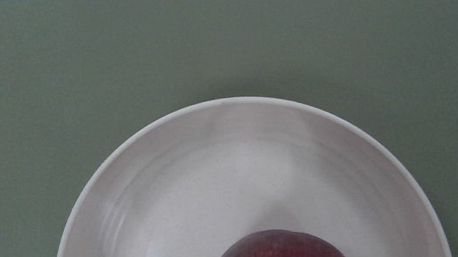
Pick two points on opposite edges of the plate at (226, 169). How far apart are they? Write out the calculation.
Actual size ~ 18.2 cm
Opposite edges: (71, 214), (435, 214)
Size in the image = 435 - 71 = 364 px
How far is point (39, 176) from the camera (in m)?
0.237
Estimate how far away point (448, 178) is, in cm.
22.1
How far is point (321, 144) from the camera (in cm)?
21.2
